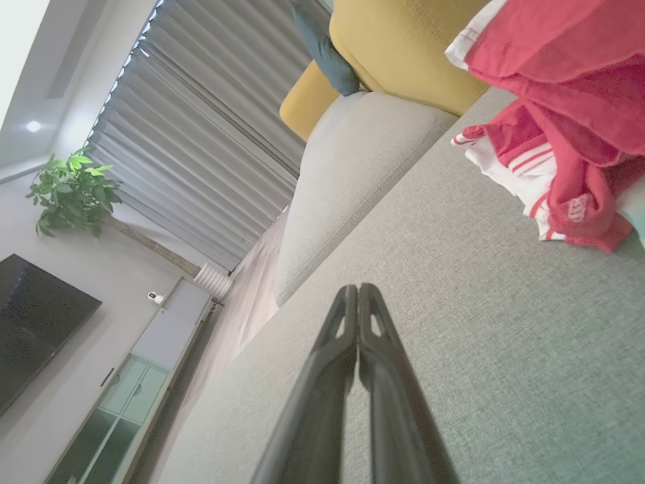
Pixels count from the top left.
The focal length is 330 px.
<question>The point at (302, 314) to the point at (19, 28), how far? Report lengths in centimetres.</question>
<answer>Somewhere around 339.8 centimetres.</answer>
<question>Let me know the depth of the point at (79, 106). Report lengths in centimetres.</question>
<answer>Its depth is about 357.1 centimetres.</answer>
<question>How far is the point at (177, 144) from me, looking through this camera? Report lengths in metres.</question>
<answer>Somewhere near 3.820 metres.</answer>
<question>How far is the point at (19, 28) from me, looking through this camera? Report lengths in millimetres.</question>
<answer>2524 millimetres.</answer>
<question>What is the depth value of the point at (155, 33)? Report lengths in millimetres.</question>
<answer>It's about 3412 millimetres away.</answer>
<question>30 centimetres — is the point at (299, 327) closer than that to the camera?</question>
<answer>no</answer>
